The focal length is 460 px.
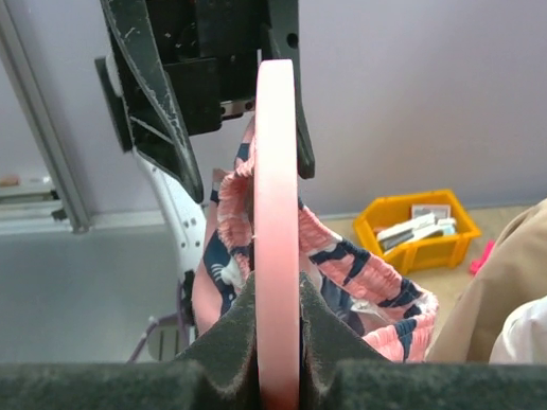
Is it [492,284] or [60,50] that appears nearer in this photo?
[492,284]

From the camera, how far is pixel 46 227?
867 millimetres

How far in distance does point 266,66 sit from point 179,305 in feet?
2.120

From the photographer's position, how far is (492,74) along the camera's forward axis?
2.488 ft

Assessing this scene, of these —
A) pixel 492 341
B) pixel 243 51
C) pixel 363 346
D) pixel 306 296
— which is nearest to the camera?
pixel 363 346

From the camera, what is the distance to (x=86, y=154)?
0.802 meters

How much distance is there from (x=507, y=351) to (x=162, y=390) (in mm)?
313

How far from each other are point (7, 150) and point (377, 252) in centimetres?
76.5

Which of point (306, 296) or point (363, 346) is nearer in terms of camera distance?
point (363, 346)

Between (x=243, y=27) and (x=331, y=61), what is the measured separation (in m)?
0.462

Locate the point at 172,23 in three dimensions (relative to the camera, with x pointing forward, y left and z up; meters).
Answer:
(0.280, 0.060, 0.107)

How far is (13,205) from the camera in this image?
918mm

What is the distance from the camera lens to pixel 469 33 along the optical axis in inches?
27.94

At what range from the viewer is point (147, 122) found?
0.889ft

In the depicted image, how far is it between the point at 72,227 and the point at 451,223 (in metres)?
0.670

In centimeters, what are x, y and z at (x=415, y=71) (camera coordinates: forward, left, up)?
(74.4, -22.7, 21.3)

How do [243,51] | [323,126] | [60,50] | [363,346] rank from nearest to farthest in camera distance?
[363,346], [243,51], [60,50], [323,126]

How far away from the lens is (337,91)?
75.3cm

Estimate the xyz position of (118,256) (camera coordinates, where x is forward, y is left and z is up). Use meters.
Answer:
(0.807, 0.271, -0.092)

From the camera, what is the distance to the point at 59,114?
0.750m

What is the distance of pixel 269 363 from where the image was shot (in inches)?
2.95

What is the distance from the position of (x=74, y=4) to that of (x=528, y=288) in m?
0.651

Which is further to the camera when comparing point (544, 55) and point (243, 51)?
point (544, 55)
